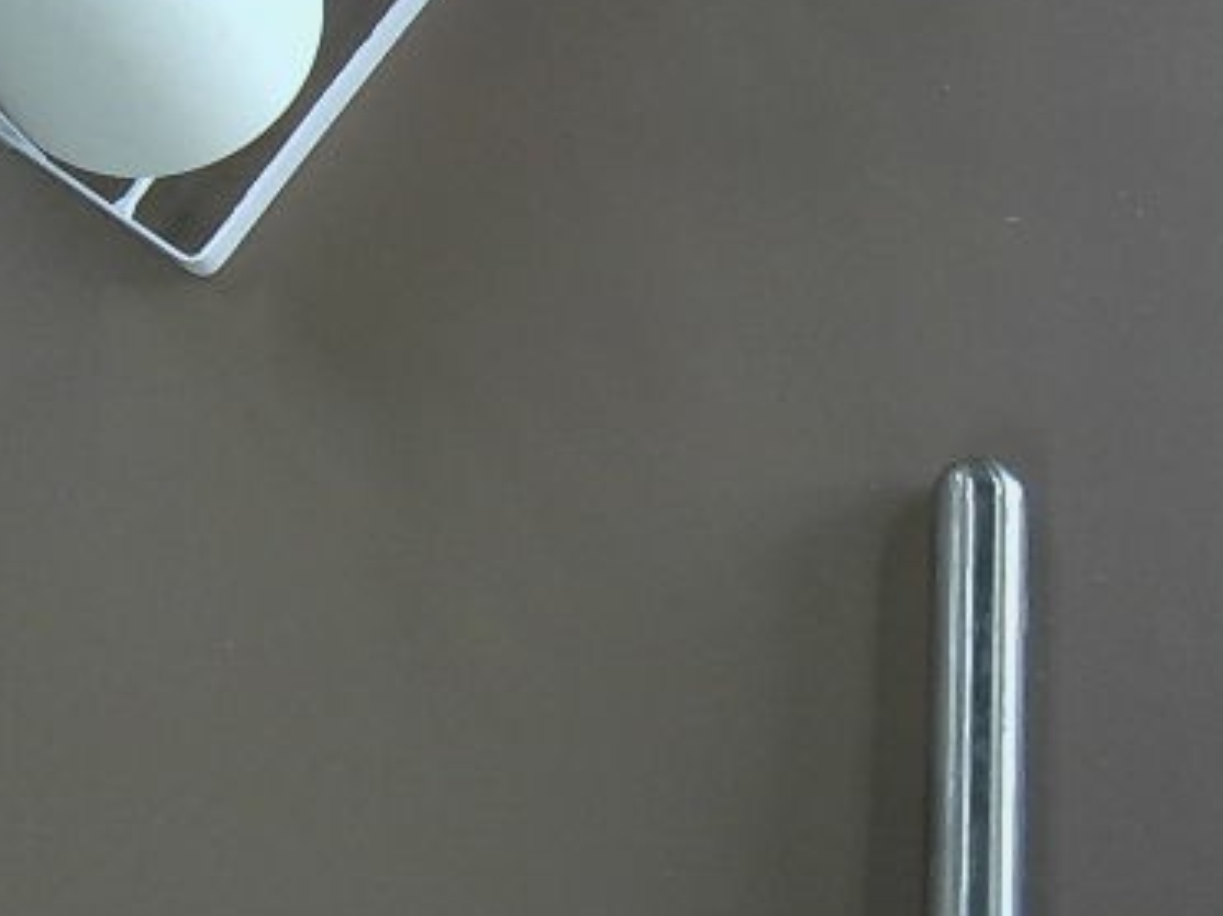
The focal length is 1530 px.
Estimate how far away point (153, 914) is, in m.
0.386
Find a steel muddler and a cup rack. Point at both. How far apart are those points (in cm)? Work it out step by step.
Steel muddler: at (980, 828), depth ≈ 38.2 cm
Cup rack: at (357, 74), depth ≈ 42.2 cm
Offset across the image ≈ 25.6 cm
Depth offset = 42.2 − 38.2 = 4.0 cm
Total distance = √(offset across the image² + depth offset²) = √(25.6² + 4.0²) = 25.9 cm
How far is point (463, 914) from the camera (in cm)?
38.9
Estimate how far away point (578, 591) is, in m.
0.404
